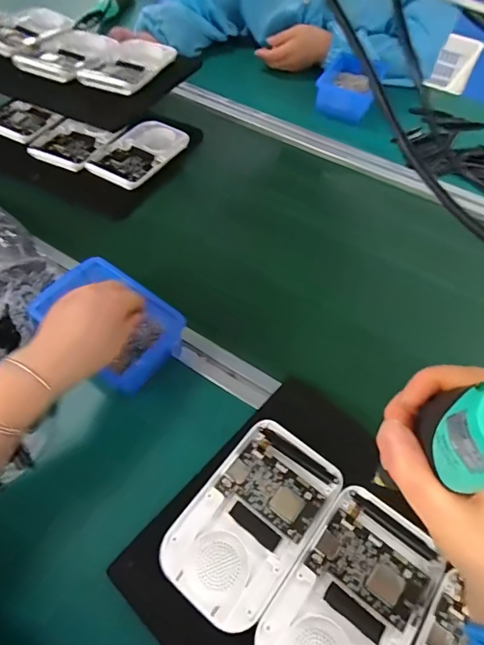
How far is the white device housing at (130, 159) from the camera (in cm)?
67.1
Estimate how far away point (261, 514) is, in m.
0.358
